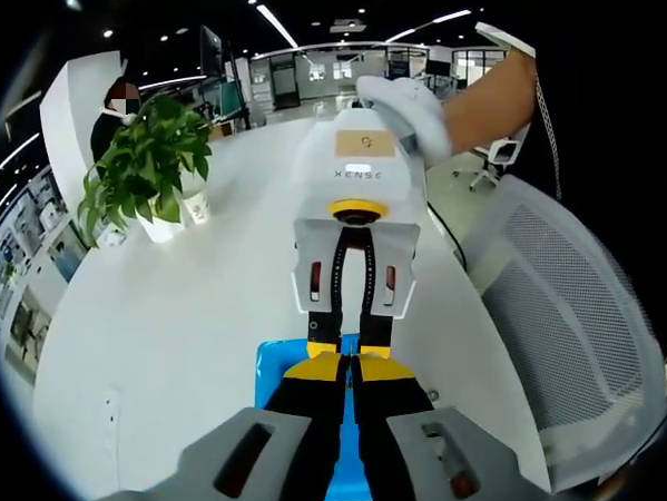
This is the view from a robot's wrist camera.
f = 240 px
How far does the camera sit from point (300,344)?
22.4 centimetres
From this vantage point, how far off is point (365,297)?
15.4 centimetres
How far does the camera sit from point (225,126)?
251.9 centimetres
